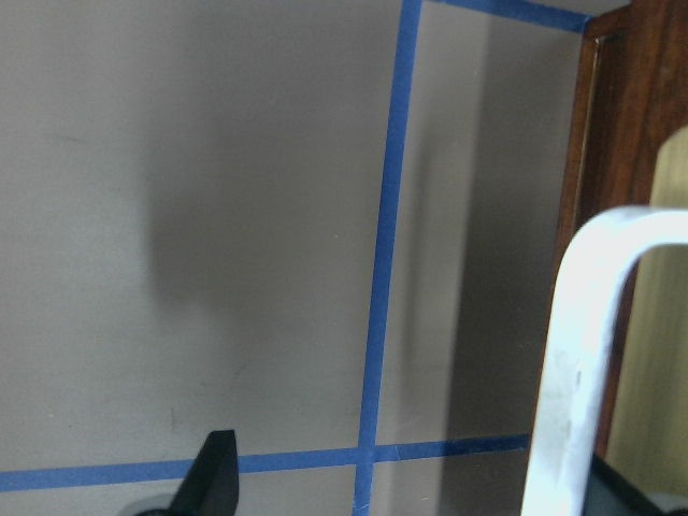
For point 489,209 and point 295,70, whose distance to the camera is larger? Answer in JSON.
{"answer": "point 489,209"}
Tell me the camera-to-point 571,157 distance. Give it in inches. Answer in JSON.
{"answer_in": 10.7}
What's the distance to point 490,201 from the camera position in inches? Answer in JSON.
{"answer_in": 10.6}
